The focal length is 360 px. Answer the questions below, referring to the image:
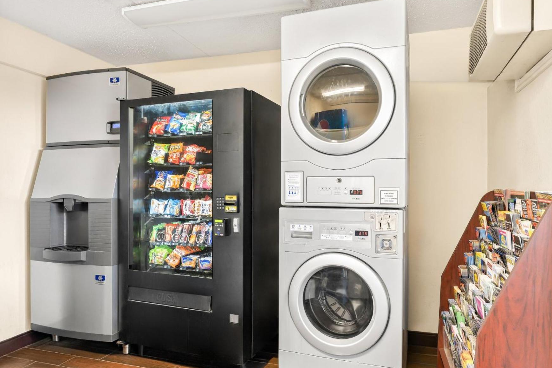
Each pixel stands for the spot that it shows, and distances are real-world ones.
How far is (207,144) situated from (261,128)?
42cm

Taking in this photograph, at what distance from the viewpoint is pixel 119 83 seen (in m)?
2.81

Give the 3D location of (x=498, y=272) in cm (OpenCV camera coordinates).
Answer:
(90, 36, 144)

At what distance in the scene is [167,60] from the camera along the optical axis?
141 inches

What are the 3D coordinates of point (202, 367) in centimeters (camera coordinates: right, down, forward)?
(-50, 124, 245)

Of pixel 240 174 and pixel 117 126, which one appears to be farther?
pixel 117 126

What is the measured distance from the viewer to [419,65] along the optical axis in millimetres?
2819

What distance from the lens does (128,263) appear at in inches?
103

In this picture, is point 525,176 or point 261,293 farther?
point 261,293

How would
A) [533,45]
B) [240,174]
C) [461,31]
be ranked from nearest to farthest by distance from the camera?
1. [533,45]
2. [240,174]
3. [461,31]

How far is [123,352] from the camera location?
268 cm

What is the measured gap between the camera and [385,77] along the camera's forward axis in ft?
6.19

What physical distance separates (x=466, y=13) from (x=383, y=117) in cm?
130

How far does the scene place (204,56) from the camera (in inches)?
137

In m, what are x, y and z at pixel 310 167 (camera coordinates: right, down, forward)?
(0.19, -0.09, 2.04)

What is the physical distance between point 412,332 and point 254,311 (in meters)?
1.30

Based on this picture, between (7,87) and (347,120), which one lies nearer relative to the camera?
(347,120)

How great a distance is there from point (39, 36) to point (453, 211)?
353 cm

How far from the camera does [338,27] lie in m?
1.99

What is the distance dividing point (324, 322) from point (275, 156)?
4.05 ft

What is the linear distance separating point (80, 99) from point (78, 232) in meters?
1.04

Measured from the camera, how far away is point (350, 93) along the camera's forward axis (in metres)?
2.01

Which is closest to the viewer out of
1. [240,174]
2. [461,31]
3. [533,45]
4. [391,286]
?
[533,45]
